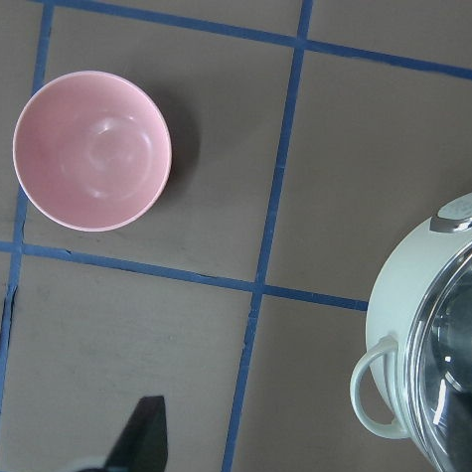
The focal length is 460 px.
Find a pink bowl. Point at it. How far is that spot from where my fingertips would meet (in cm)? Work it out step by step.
Where the fingertips would meet: at (302, 405), depth ~ 16.0 cm
Pink bowl: at (92, 146), depth ~ 43.4 cm
Ahead = object depth - fingertip depth = 43.4 - 16.0 = 27.4 cm
Right of the fingertips ~ -17.8 cm
Down from the fingertips ~ -14.5 cm
Total distance = sqrt(ahead**2 + right**2 + down**2) = sqrt(27.4**2 + (-17.8)**2 + (-14.5)**2) = 35.7 cm
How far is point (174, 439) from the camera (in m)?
0.470
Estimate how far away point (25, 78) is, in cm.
43.9
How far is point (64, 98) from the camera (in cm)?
40.1
